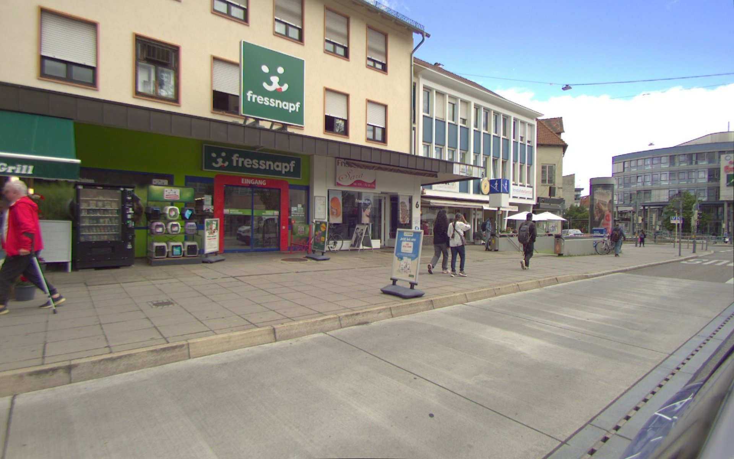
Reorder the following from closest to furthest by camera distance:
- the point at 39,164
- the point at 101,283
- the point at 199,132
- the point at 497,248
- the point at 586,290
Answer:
the point at 39,164 < the point at 101,283 < the point at 586,290 < the point at 199,132 < the point at 497,248

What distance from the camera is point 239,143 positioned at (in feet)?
40.4

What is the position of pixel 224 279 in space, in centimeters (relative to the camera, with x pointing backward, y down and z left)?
(-787, 107, 285)

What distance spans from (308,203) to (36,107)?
8.03 m

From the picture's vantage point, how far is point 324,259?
458 inches

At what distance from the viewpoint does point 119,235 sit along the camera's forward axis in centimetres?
912

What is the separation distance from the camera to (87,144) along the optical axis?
9.90 meters

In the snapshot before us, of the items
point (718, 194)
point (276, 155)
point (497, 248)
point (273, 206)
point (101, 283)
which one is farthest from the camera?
point (718, 194)

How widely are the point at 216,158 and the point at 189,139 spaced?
0.92 m

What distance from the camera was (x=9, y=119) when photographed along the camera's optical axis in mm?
7099

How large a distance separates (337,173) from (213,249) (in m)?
5.56

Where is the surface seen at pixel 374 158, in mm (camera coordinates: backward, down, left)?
(-13277, -2259, -413)

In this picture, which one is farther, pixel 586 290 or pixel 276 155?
pixel 276 155

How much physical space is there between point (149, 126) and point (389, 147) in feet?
32.7

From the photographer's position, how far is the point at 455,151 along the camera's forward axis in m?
24.2

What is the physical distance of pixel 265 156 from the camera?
12.8 m

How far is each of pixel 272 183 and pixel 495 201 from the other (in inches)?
496

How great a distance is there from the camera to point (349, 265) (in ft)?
34.5

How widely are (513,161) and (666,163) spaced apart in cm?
7296

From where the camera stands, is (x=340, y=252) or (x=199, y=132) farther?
(x=340, y=252)

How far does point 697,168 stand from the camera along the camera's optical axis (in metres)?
74.6

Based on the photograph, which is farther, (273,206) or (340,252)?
(273,206)

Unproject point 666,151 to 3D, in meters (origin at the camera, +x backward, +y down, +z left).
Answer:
(-77.96, -14.55, -62.43)
